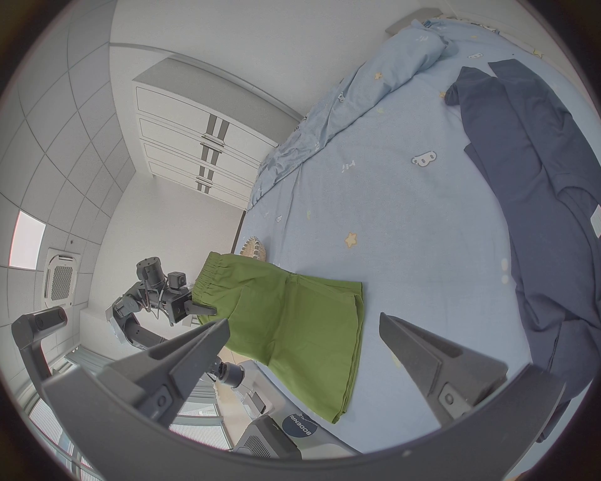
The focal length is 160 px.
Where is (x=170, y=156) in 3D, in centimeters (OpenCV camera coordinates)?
(-156.2, -103.3, 150.4)

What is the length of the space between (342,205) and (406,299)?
282mm

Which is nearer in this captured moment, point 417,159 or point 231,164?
point 417,159

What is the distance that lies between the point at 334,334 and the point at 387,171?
0.371 meters

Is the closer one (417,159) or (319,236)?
(417,159)

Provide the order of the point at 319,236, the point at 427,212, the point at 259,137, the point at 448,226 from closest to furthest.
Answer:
1. the point at 448,226
2. the point at 427,212
3. the point at 319,236
4. the point at 259,137

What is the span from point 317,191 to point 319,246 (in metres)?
0.218

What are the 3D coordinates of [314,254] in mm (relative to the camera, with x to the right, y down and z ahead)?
(42, 37, 452)

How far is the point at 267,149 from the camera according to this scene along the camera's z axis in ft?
4.541

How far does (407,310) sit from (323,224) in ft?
1.013

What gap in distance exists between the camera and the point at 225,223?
3.308 m

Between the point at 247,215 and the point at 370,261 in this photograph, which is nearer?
the point at 370,261

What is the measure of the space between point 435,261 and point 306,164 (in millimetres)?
660

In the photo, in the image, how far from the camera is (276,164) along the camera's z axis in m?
0.945

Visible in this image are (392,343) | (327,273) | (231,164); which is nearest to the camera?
(392,343)

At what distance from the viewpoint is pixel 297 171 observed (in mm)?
767

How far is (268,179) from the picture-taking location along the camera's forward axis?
1026mm

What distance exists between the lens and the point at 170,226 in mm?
2745

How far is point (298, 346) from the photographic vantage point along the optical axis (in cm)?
33.6

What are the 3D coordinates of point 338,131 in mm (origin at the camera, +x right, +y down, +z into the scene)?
(152, -431, 554)

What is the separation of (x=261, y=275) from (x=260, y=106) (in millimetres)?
1667

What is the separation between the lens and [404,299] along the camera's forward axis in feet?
0.726

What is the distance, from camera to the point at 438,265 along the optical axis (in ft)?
0.638
